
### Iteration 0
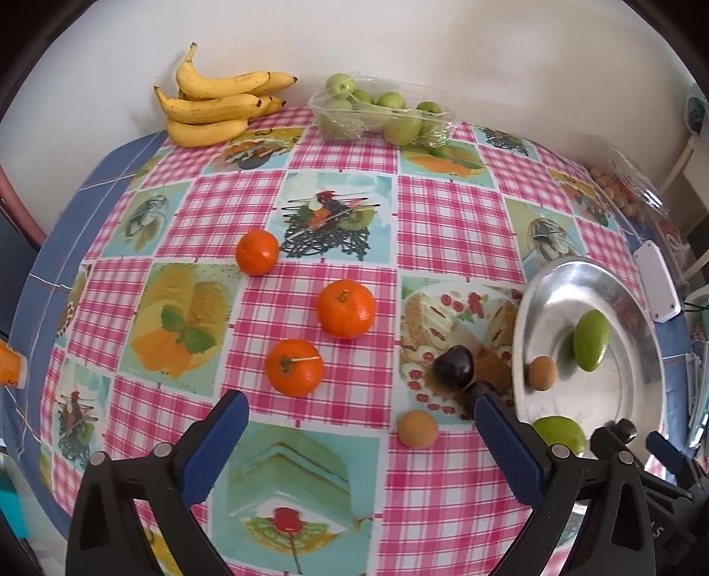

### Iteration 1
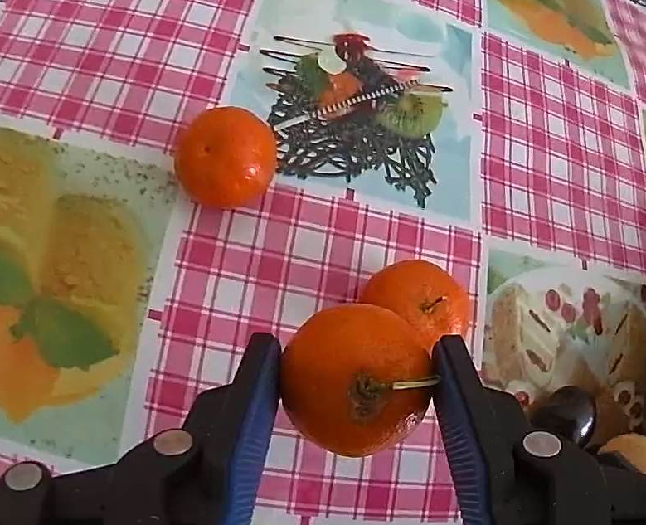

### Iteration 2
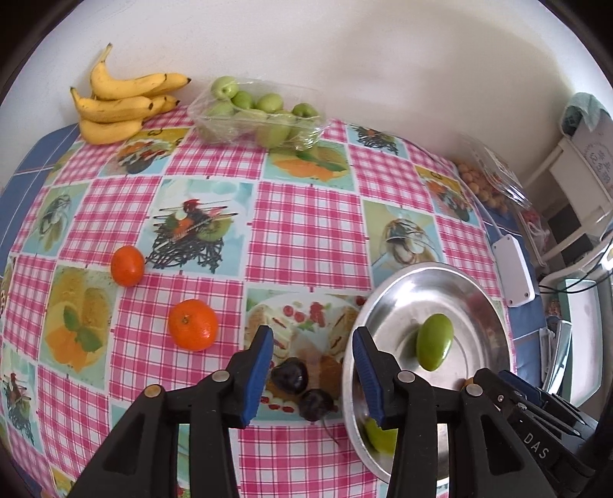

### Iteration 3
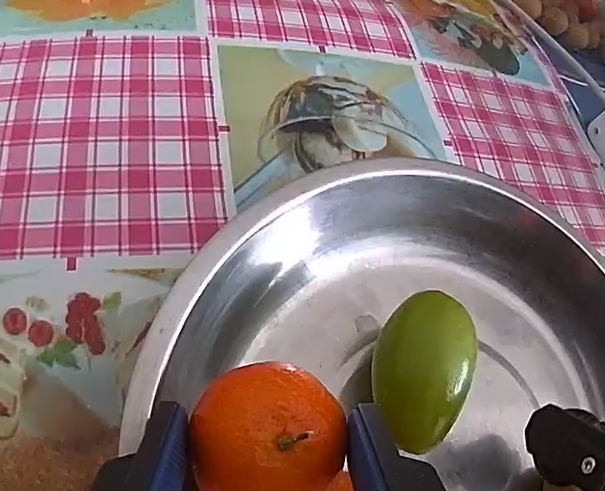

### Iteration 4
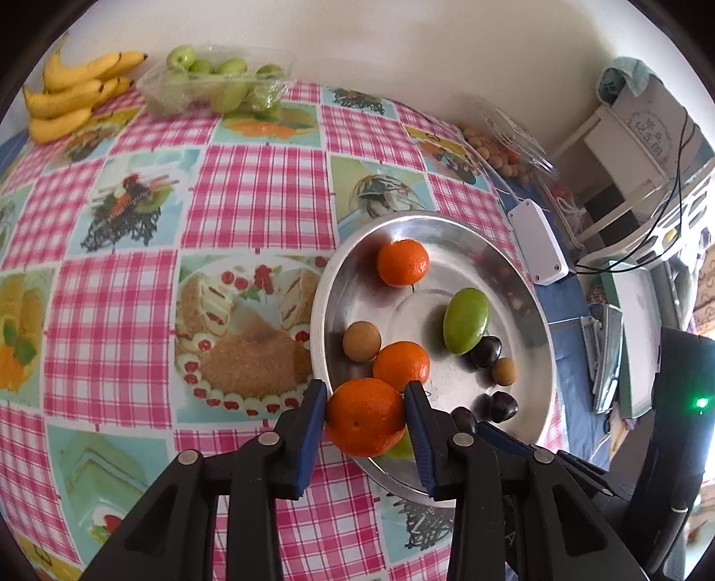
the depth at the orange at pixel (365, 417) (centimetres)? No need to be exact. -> 11
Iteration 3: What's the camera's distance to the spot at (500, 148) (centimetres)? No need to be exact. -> 28
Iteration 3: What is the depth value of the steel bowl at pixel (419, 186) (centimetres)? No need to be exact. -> 20
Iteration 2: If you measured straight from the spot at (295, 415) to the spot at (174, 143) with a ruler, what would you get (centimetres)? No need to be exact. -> 37
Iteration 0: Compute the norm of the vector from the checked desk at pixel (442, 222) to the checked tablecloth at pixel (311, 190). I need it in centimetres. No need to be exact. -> 14
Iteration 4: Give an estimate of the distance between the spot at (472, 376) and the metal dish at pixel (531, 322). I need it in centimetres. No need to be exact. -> 9
